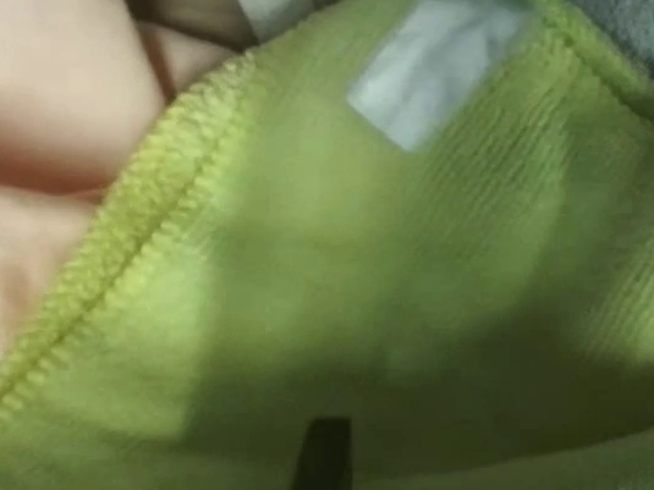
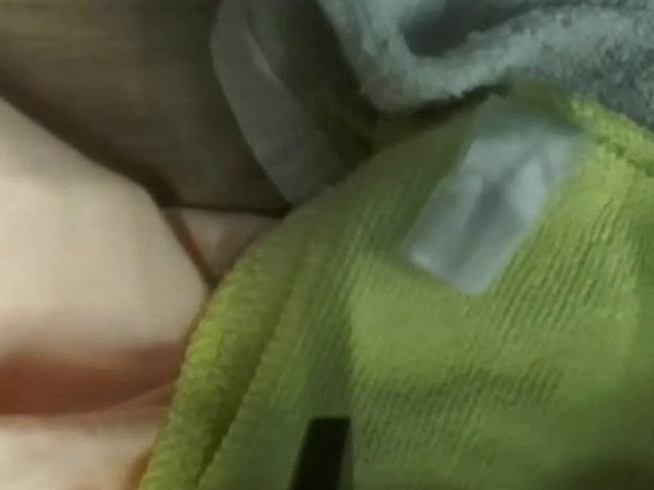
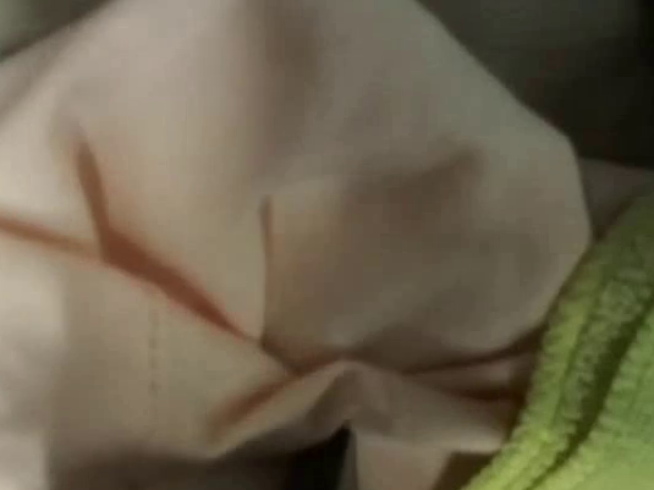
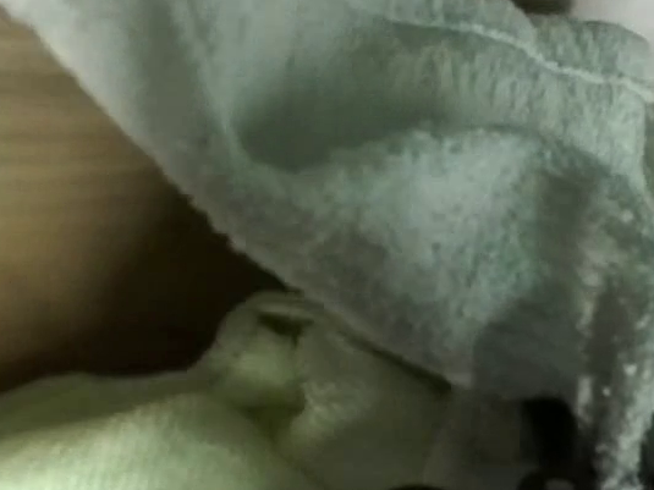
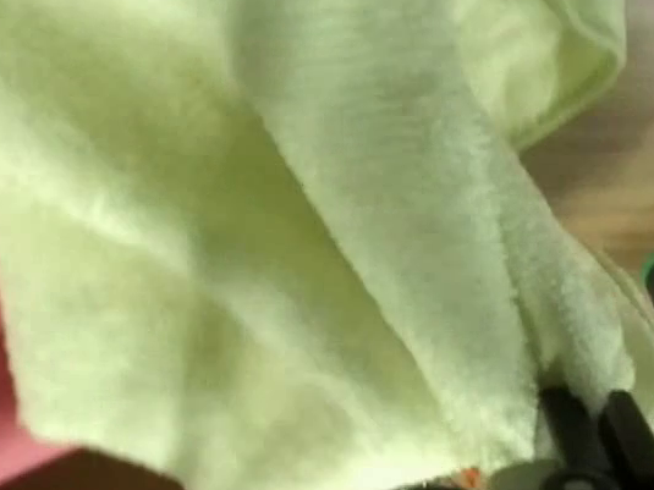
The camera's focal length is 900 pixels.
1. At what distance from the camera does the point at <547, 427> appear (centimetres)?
14.7 cm
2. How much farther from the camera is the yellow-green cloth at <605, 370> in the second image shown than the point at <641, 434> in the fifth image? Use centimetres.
2.3 cm
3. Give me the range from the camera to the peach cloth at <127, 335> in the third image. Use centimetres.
11.7 cm
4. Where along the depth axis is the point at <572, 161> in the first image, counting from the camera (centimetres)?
17.6 cm
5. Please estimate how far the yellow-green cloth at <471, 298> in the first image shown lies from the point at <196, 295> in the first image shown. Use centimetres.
5.3 cm
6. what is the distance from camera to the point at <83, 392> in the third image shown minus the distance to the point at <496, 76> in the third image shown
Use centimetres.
-2.1 cm
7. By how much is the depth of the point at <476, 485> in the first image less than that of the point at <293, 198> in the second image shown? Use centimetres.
3.0 cm
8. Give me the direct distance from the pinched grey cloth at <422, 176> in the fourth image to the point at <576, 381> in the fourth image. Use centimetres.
4.2 cm
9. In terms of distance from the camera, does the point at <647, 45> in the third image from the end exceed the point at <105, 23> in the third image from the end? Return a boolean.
True
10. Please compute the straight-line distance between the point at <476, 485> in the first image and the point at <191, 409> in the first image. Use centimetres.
5.4 cm
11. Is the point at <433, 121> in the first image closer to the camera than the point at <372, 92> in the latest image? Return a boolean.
False
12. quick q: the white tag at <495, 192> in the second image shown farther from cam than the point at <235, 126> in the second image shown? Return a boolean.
False
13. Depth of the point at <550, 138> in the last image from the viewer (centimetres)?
29.0 cm
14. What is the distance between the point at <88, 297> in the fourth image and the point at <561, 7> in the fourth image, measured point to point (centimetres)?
13.2 cm
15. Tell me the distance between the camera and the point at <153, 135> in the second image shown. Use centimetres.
17.7 cm
